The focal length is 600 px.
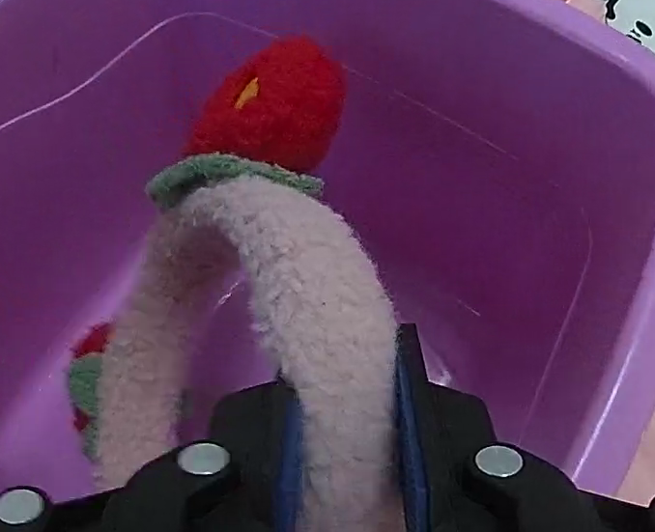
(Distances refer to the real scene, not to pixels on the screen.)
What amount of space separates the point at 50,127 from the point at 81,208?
0.172 feet

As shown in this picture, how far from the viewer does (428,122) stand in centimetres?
23.1

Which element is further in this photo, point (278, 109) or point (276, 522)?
point (278, 109)

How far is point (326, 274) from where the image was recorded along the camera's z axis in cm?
12.3

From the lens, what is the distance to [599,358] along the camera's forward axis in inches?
5.31

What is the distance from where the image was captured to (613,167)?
175 mm

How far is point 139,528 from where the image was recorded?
0.216ft

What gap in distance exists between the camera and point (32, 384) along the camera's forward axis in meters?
0.30

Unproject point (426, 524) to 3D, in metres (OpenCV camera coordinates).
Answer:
(0.013, 0.034, 0.072)

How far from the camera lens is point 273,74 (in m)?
0.17

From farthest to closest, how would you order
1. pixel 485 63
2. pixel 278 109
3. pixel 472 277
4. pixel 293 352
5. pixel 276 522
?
pixel 472 277
pixel 485 63
pixel 278 109
pixel 293 352
pixel 276 522

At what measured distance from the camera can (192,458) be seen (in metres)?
0.08

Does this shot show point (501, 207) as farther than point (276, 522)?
Yes

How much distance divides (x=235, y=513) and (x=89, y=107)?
0.741 ft

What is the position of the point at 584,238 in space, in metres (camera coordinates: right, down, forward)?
(0.095, -0.009, 0.204)

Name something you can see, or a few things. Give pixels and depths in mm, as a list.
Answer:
- fuzzy pink headband (320, 324): 113 mm

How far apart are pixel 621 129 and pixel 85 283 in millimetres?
275

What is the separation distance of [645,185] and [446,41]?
0.08 m
